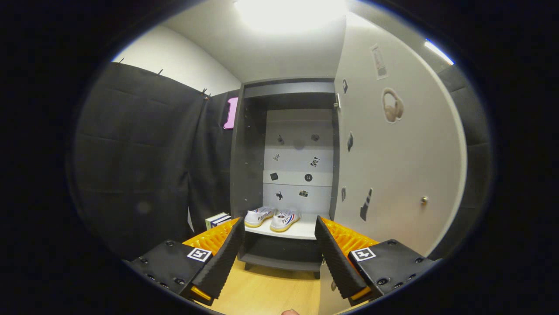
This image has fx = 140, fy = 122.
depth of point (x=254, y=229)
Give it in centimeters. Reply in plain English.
Approximately 48.4 cm.
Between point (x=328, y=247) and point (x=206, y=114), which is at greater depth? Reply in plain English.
I'd go with point (x=206, y=114).
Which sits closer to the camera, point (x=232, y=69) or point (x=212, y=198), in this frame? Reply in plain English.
Point (x=212, y=198) is the nearer one.
